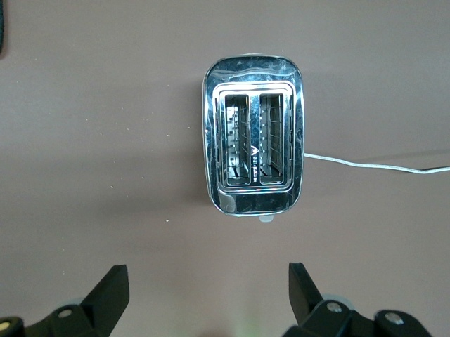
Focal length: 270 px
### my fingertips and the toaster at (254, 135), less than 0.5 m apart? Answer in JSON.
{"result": true}

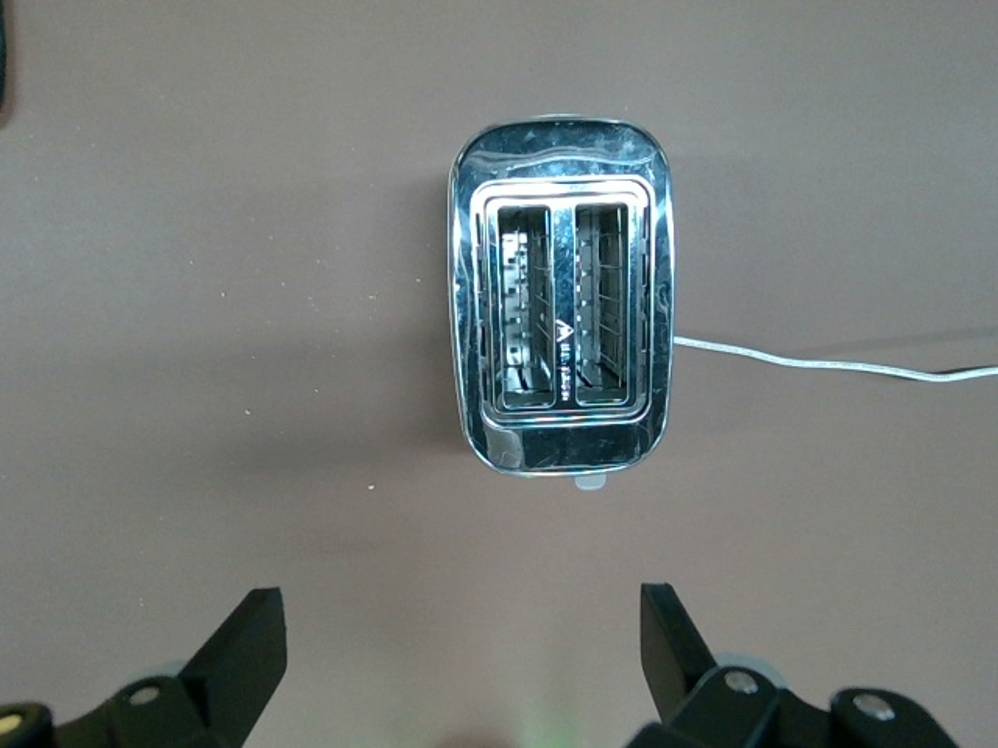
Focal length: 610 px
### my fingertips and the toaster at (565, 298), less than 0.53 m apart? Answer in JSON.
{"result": true}

